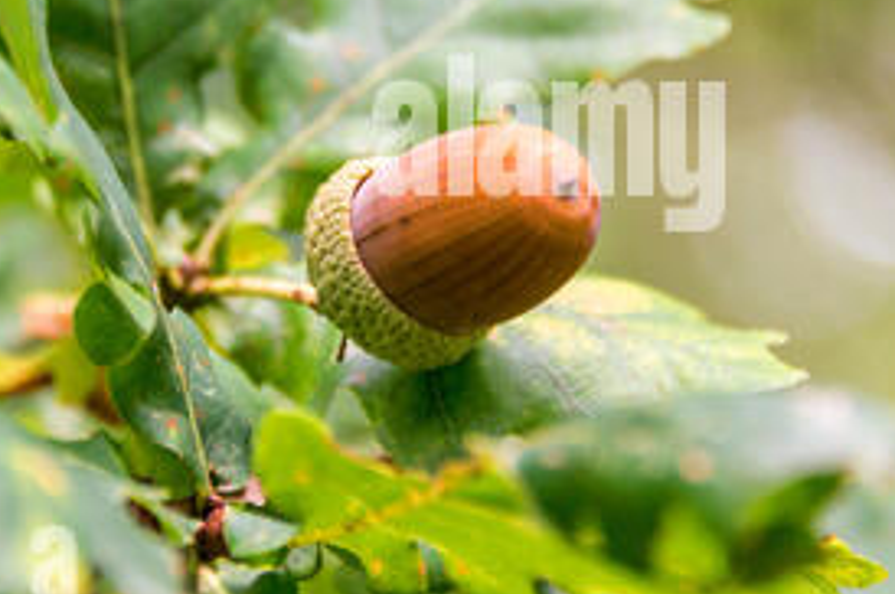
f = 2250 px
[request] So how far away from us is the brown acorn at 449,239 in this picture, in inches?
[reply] Approx. 7.6 in.
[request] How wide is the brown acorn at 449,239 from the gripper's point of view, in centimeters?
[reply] Approx. 1.7 cm.
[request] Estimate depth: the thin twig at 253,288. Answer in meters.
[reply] Approx. 0.215 m.
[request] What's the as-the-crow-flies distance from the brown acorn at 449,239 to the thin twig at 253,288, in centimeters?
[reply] Approx. 3.0 cm.
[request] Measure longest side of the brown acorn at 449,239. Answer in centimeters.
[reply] Approx. 2.6 cm.
